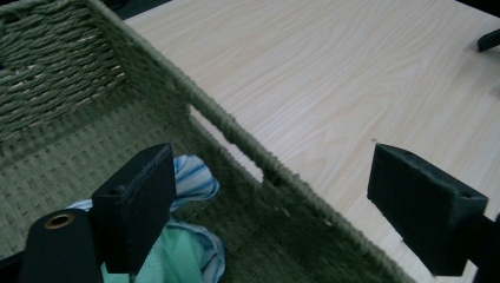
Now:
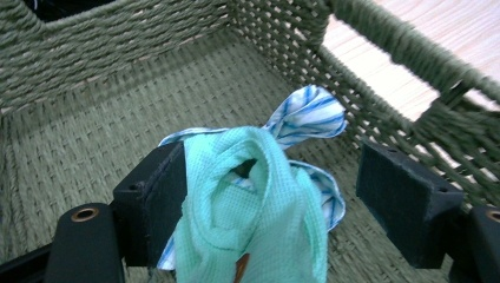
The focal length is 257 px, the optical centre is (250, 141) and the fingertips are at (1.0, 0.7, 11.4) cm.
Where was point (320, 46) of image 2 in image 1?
[189, 116]
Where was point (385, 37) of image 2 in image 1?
[216, 124]
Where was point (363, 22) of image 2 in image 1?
[201, 110]
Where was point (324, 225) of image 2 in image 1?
[211, 281]
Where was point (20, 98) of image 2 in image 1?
out of view
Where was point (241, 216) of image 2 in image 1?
out of view
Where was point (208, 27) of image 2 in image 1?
[105, 86]
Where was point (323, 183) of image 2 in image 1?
[208, 238]
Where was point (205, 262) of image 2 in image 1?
out of view
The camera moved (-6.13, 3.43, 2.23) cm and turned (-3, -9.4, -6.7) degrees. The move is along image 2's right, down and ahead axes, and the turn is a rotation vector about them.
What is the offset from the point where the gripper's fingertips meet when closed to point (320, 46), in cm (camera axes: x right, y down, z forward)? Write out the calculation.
Same point in image 1: (189, 116)
Lens distortion: small
Corrected for the turn = (189, 116) rotated by (3, 9.4, 6.7) degrees = (236, 99)
Parallax in x = 236 - 320 = -84 px
Pixels from centre = 236 - 250 = -14 px
Depth = (focal length * move right - pixels from centre * move ahead) / parallax = (257 * (-6.13) - (-14) * 2.23) / (-84) = (-1575.41 - (-31.22)) / (-84) = -1544.19 / (-84) = 18.4 cm
Right of the camera = (x - centre x) * depth / focal length = (320 - 250) * 18.4 / 257 = 5.0 cm
Down from the camera = (y - centre y) * depth / focal length = (46 - 141) * 18.4 / 257 = -6.8 cm
Offset = (right, down, depth) - fingertips = (5.0, -6.8, 18.4) - (1.0, 0.7, 11.4) = (4.0, -7.5, 7.0) cm
Is that point where the fingertips would close? no
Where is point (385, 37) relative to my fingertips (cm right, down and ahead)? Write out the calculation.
Same point in image 1: (216, 124)
Lens distortion: small
Corrected for the turn = (216, 124) rotated by (3, 9.4, 6.7) degrees = (261, 109)
Parallax in x = 261 - 385 = -124 px
Pixels from centre = 261 - 250 = 11 px
Depth = (focal length * move right - pixels from centre * move ahead) / parallax = (257 * (-6.13) - 11 * 2.23) / (-124) = (-1575.41 - 24.53) / (-124) = -1599.94 / (-124) = 12.9 cm
Right of the camera = (x - centre x) * depth / focal length = (385 - 250) * 12.9 / 257 = 6.8 cm
Down from the camera = (y - centre y) * depth / focal length = (37 - 141) * 12.9 / 257 = -5.2 cm
Offset = (right, down, depth) - fingertips = (6.8, -5.2, 12.9) - (1.0, 0.7, 11.4) = (5.8, -5.9, 1.5) cm
Is that point where the fingertips would close? no
